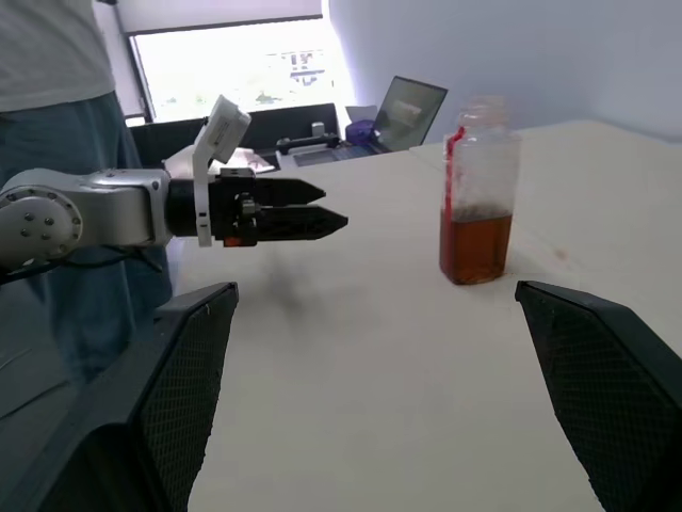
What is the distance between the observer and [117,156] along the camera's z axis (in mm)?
874

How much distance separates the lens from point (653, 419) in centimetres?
6.0

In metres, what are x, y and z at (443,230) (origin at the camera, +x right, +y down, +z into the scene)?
(0.097, -0.024, 0.373)

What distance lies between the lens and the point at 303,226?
346mm

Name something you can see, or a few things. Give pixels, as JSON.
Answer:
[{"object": "table", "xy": [353, 363]}]

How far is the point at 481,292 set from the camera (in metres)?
0.378

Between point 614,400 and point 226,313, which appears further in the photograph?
point 226,313

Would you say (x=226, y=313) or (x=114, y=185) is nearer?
(x=226, y=313)

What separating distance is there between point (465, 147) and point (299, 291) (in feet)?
0.642

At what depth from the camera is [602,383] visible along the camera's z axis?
0.071 metres

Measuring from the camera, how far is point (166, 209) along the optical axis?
33.4 centimetres

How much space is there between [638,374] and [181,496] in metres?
0.074

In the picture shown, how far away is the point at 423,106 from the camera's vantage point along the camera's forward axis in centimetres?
109.0

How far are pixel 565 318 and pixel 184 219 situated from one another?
307 millimetres

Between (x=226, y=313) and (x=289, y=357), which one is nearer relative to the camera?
(x=226, y=313)

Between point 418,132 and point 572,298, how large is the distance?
3.564 feet

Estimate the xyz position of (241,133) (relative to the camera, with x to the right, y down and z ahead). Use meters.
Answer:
(-0.071, -0.095, 0.319)

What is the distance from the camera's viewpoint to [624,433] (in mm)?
66
